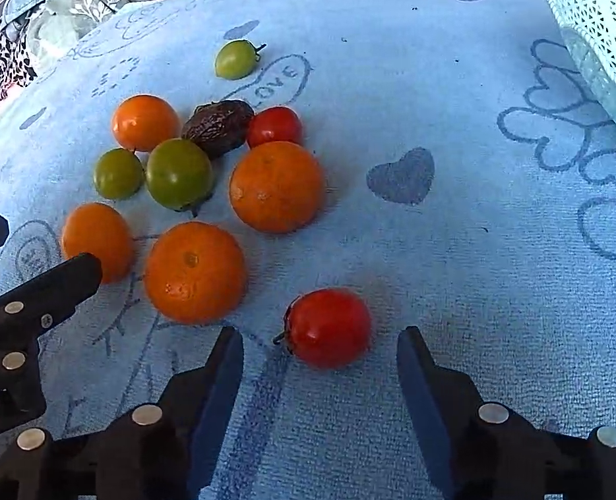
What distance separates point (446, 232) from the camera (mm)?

approx. 155 mm

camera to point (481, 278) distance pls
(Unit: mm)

approx. 140 mm

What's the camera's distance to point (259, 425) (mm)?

approx. 127 mm

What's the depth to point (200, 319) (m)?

approx. 0.141 m

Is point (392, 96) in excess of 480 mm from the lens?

no

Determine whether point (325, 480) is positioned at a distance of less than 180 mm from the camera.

yes

